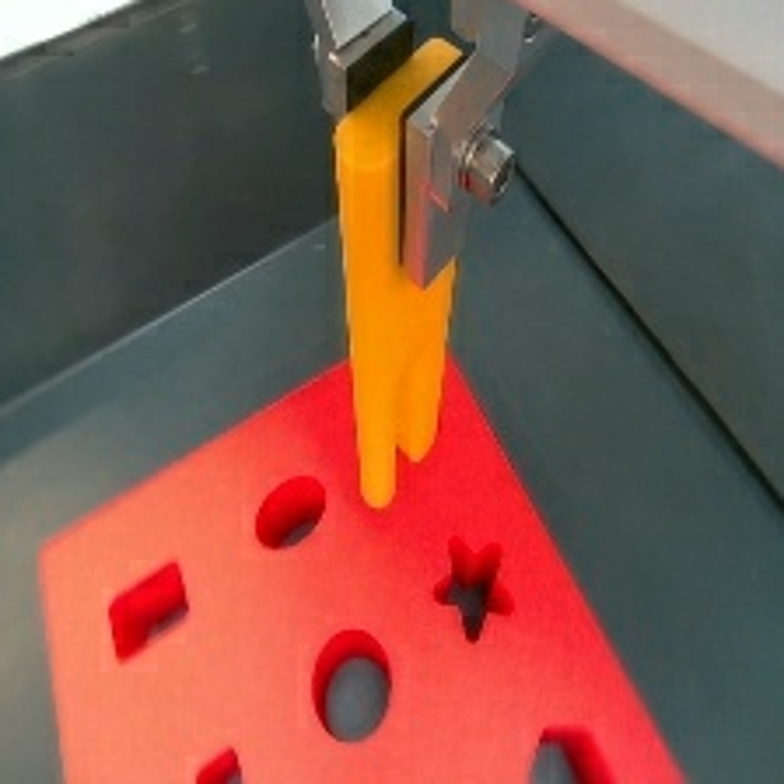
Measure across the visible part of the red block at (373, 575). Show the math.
Physical span ≈ 25.7 cm
Edge pixels: (43, 575), (568, 575)
Apparent span = 568 - 43 = 525 px
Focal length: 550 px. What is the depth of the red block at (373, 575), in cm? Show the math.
Distance from the camera = focal length × physical span / apparent span = 550 × 25.7 / 525 = 26.9 cm
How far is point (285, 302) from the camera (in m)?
0.398
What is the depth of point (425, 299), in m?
0.169
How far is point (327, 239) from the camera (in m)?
0.423
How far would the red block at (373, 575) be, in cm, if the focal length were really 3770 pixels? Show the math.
Distance from the camera = focal length × physical span / apparent span = 3770 × 25.7 / 525 = 184.6 cm
